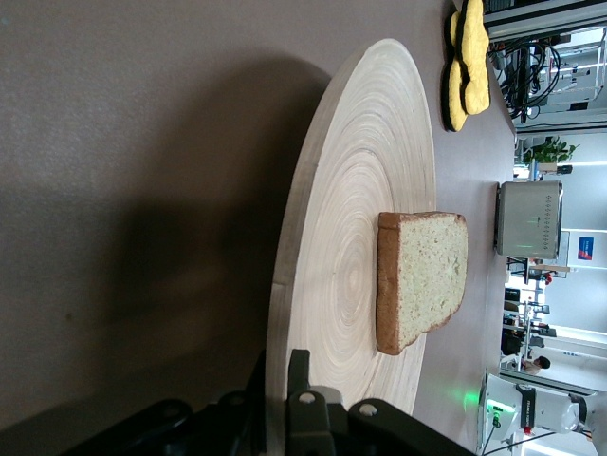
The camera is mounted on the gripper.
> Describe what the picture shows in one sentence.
A sideways view shows a slice of bread on a round wooden board beside a black gripper, with a toaster, yellow-and-black items and a lab-like room in the background.
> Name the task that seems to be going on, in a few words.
Handling a slice of bread
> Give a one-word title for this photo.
Bread
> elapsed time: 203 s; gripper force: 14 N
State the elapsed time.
203 s
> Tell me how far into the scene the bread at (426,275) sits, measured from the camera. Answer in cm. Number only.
31.5
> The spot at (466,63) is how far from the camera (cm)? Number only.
52.5
